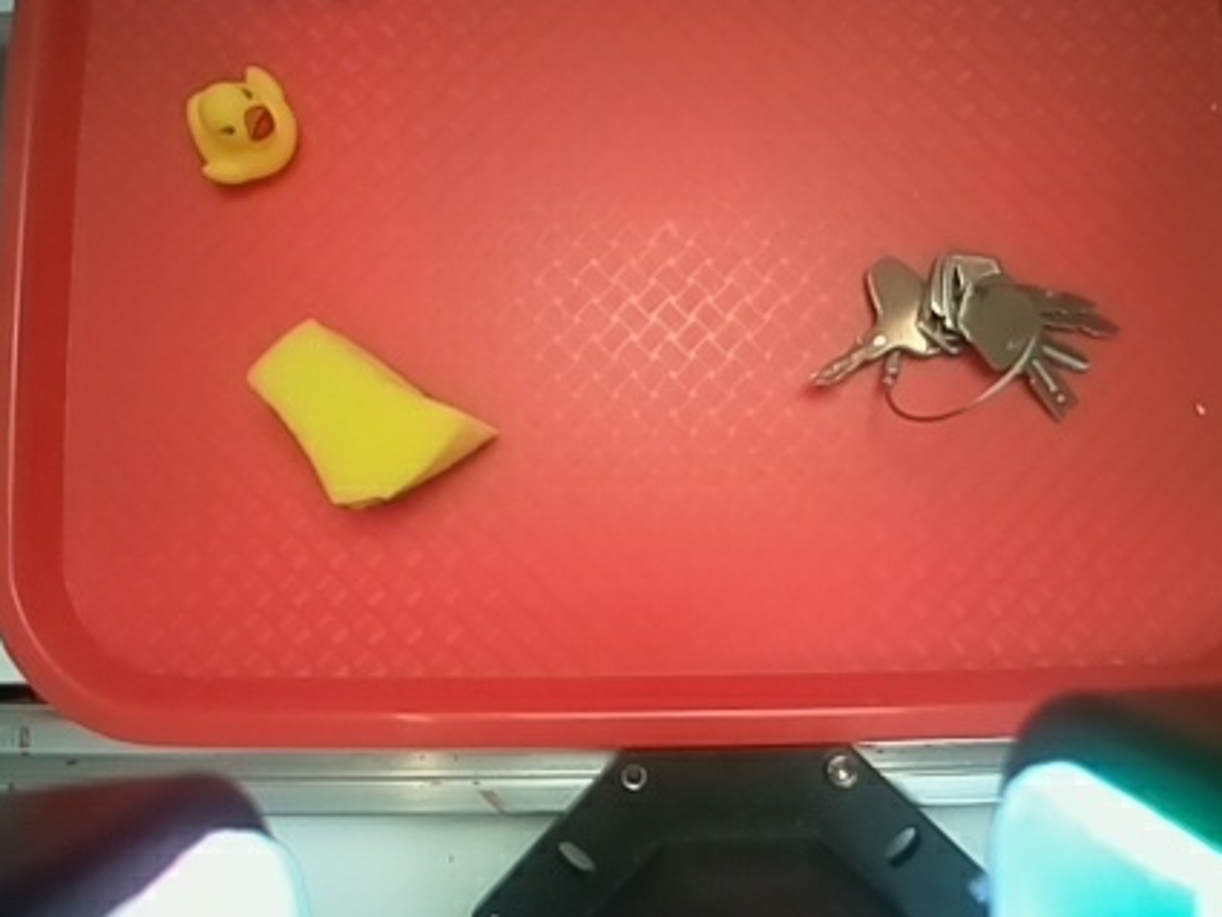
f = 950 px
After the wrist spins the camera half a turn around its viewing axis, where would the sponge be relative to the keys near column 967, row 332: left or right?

right

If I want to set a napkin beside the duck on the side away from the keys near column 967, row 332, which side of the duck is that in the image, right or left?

left

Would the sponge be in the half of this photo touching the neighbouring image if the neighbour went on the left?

yes

